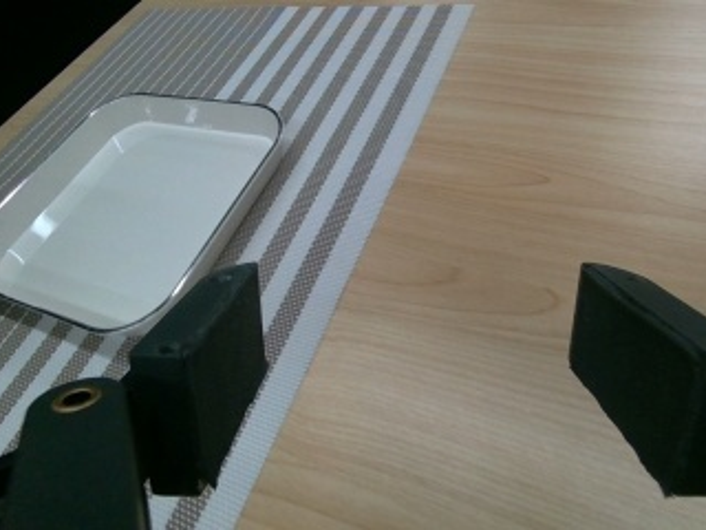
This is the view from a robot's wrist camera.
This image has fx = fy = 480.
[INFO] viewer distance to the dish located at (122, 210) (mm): 285
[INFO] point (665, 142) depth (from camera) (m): 0.217
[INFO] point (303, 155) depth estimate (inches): 10.8
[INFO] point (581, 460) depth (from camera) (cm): 15.3
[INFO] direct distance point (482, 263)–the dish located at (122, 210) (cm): 20.8
